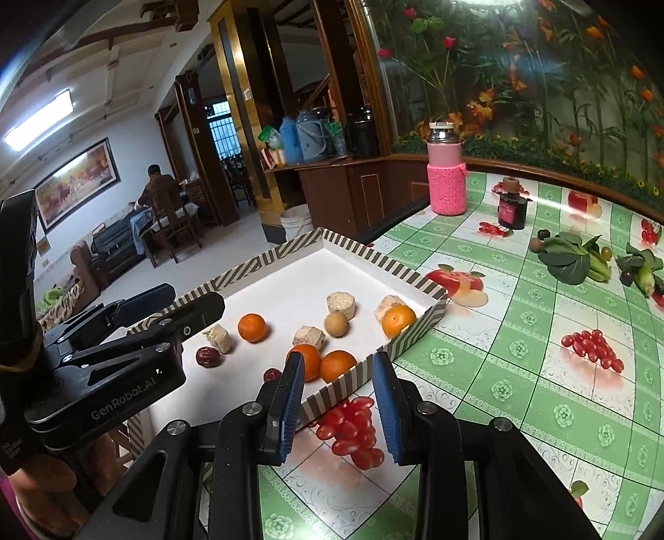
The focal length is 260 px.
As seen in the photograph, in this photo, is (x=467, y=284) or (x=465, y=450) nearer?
(x=465, y=450)

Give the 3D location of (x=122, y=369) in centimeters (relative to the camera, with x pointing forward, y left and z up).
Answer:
(7.0, 8.1, -2.8)

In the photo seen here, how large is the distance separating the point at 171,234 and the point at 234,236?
2.785 feet

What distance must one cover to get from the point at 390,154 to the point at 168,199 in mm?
2561

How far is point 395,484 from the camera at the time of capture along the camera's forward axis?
0.14 metres

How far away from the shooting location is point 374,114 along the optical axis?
1.16 m

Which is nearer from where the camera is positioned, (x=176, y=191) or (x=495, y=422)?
(x=495, y=422)

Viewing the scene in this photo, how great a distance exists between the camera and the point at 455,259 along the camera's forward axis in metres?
0.34

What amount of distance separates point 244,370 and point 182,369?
6.02 inches

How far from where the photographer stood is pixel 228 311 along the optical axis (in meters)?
0.31

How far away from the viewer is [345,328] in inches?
10.00

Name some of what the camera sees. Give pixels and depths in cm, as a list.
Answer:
- striped tray (415, 328): 22.1 cm

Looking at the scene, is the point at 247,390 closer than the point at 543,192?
Yes

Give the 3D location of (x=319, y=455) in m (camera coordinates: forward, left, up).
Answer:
(0.170, 0.011, -0.123)

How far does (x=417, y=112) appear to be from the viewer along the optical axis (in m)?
1.08

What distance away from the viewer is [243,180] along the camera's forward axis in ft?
12.22

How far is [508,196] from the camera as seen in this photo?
364 millimetres

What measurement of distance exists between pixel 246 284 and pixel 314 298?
106 mm
